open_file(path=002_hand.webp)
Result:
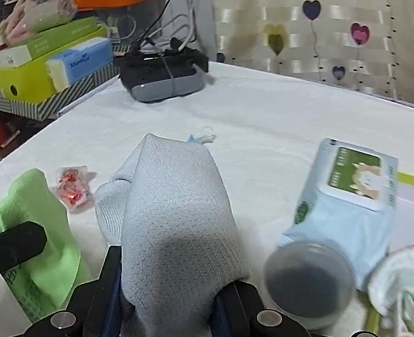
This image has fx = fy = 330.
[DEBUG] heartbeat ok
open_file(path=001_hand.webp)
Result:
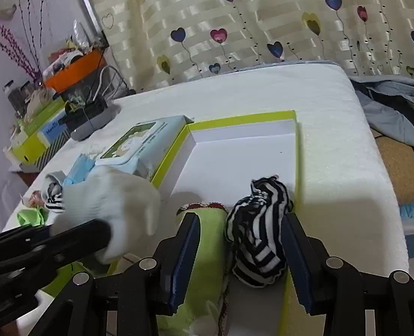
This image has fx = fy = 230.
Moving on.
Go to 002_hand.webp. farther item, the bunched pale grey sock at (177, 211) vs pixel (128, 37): Pixel (128, 37)
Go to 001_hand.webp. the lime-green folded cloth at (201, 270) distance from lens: 15 cm
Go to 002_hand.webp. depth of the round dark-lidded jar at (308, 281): 22 cm
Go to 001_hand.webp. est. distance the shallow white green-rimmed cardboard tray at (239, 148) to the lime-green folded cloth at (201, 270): 18 cm
